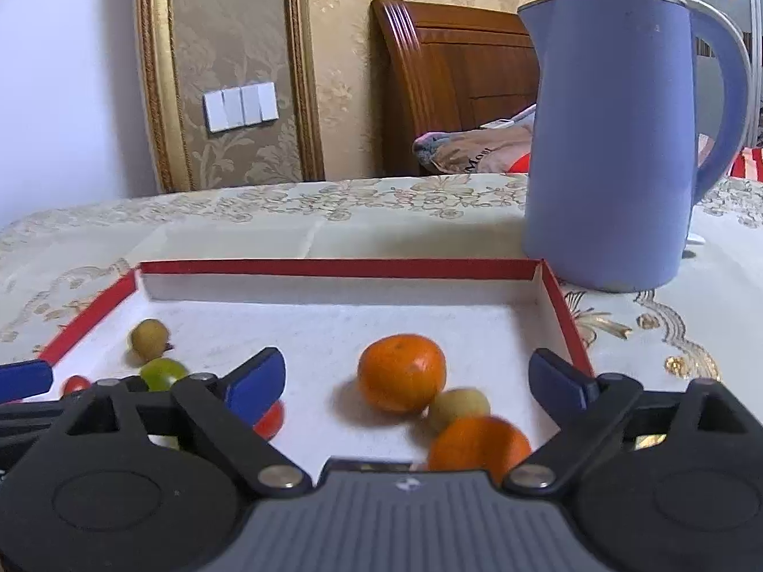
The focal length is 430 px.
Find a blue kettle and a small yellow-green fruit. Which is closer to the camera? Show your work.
Blue kettle: at (615, 137), depth ≈ 27.3 cm
Small yellow-green fruit: at (458, 407), depth ≈ 18.2 cm
Comparison: 18.2 < 27.3
Answer: small yellow-green fruit
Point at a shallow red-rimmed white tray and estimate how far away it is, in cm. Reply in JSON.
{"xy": [337, 268], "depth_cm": 29.5}
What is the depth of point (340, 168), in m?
1.167
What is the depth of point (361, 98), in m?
1.155
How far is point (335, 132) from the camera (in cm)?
112.6
